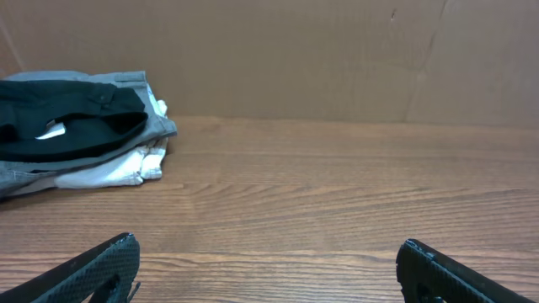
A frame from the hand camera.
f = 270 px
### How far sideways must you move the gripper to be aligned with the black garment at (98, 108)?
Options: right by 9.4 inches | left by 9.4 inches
left by 9.4 inches

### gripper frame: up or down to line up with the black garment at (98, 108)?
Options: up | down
down

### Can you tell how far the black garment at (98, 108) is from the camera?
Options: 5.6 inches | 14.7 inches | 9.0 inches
14.7 inches

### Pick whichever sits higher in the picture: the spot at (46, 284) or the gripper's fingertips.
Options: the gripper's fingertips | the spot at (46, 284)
the gripper's fingertips

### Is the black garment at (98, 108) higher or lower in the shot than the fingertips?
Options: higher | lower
higher

